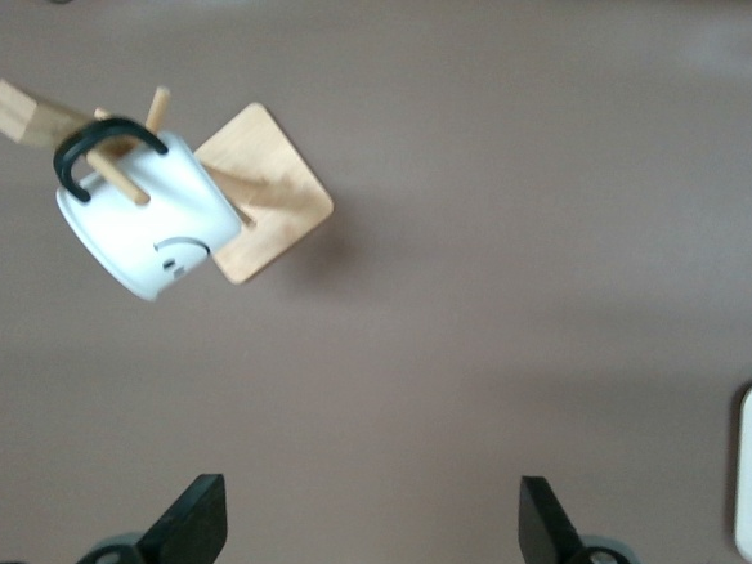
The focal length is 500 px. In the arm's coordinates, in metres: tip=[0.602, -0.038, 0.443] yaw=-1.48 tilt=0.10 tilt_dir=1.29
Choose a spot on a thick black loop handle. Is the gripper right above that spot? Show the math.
Thick black loop handle: pixel (95, 131)
Where the gripper would land: (430, 345)
Offset right in the picture ≈ -0.179 m
Offset up in the picture ≈ 0.166 m
Picture right, in the arm's axes = (cos(yaw), sin(yaw)) = (cos(-1.48), sin(-1.48)) = (0.091, -0.996)
Picture up, in the arm's axes = (-sin(yaw), cos(yaw)) = (0.996, 0.091)
Move = offset right × picture right + offset up × picture up = -0.179 × (0.091, -0.996) + 0.166 × (0.996, 0.091) = (0.149, 0.193) m
New position = tip + move = (0.602, -0.038) + (0.149, 0.193) = (0.751, 0.155) m
Distance to move = √(0.149² + 0.193²) = 0.244 m
Lined up (within 0.02 m)? 0.244 ≥ 0.02, so no
